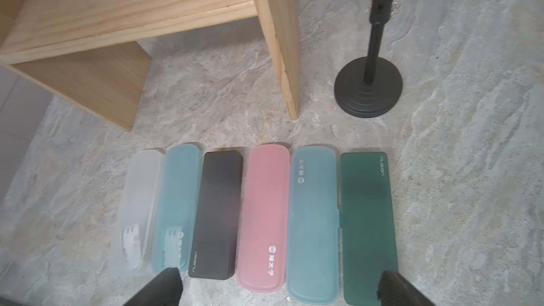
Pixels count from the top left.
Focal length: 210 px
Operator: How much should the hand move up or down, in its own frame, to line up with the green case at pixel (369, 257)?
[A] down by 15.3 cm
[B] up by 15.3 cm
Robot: [A]
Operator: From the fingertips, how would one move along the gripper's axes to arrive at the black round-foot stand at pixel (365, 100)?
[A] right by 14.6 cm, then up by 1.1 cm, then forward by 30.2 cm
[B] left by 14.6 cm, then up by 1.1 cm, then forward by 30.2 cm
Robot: [A]
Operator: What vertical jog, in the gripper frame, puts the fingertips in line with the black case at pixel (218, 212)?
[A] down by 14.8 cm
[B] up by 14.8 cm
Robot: [A]
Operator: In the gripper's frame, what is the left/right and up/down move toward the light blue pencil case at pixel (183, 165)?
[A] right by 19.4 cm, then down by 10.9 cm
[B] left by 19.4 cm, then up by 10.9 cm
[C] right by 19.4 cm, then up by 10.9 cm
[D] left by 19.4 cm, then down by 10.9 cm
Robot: [D]
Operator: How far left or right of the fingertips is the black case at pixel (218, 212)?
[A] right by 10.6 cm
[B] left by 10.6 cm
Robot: [B]
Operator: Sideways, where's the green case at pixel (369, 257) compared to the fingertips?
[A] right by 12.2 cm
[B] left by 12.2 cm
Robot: [A]
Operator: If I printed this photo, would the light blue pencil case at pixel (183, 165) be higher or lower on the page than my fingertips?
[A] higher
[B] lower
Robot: [A]
